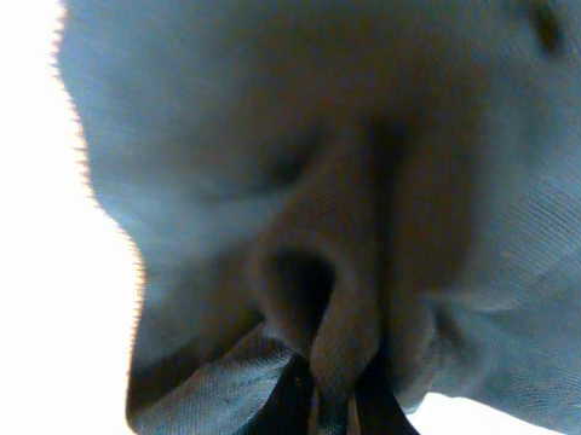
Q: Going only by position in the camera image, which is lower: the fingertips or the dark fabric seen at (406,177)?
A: the fingertips
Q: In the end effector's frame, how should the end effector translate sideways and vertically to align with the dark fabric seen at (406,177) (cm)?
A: right by 2 cm and up by 4 cm
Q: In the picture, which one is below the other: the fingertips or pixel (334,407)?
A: pixel (334,407)
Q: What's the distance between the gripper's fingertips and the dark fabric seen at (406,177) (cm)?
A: approx. 5 cm
